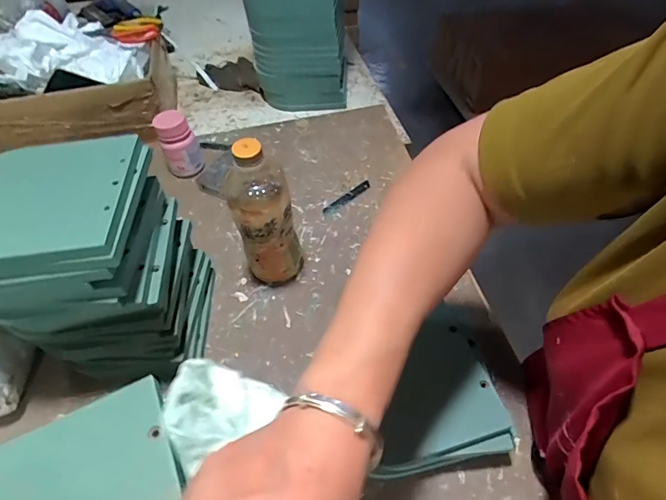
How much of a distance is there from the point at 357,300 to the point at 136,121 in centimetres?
71.3

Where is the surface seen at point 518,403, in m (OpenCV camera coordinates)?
(0.198, 0.164, 0.445)

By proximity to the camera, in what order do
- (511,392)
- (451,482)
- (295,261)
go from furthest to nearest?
(295,261) → (511,392) → (451,482)

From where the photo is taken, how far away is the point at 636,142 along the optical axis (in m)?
0.211

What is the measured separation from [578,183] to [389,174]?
463 mm

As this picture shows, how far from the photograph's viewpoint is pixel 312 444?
0.216m

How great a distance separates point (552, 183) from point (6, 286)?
42.4cm

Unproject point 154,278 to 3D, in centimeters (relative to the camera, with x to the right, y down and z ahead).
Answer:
(-17.7, 2.8, 41.3)

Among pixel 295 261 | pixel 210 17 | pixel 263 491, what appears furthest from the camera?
pixel 210 17

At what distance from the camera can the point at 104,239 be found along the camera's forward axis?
13.00 inches

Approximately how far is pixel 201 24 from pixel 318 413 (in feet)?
4.622

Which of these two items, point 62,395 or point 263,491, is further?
point 62,395

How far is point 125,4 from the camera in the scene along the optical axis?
4.028 ft

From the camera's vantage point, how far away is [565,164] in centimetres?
24.2

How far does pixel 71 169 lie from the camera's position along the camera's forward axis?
0.394m

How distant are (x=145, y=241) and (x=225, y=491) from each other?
0.283 metres

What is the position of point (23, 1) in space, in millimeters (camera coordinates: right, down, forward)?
(-704, -565, 951)

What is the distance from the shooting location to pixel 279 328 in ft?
1.706

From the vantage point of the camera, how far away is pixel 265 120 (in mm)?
865

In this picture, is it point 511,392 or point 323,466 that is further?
point 511,392

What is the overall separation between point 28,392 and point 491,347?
1.738 feet

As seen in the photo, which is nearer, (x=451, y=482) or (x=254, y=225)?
(x=451, y=482)

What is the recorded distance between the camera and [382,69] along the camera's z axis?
2582 millimetres
